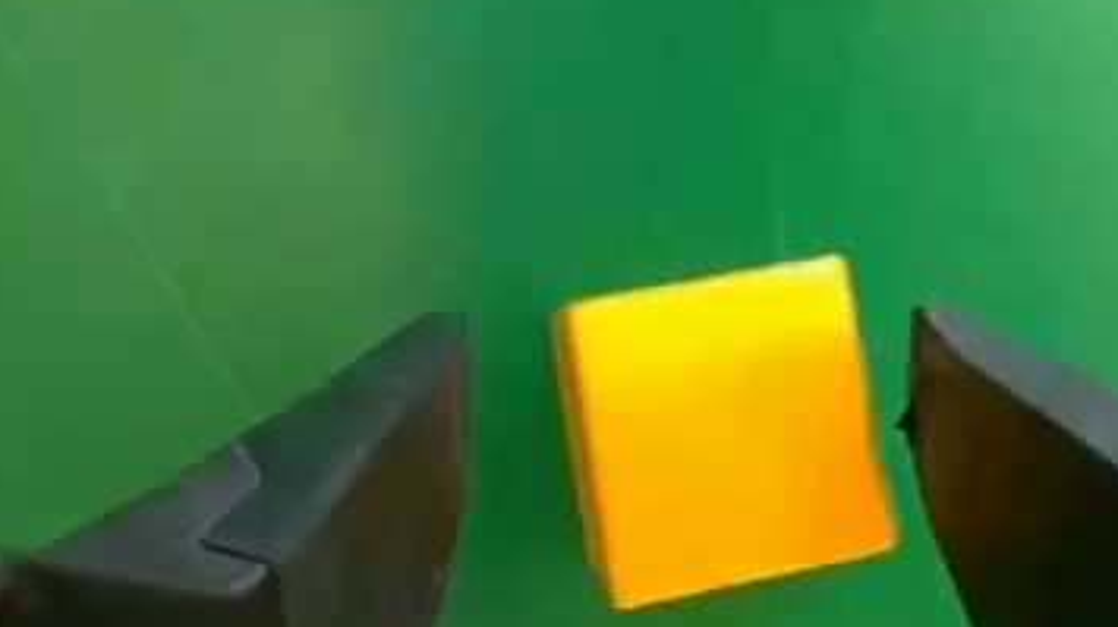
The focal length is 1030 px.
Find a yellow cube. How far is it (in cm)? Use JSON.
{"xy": [725, 430], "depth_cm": 10.7}
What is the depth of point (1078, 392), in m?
0.082
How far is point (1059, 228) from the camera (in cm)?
13.7
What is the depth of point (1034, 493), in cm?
7.9
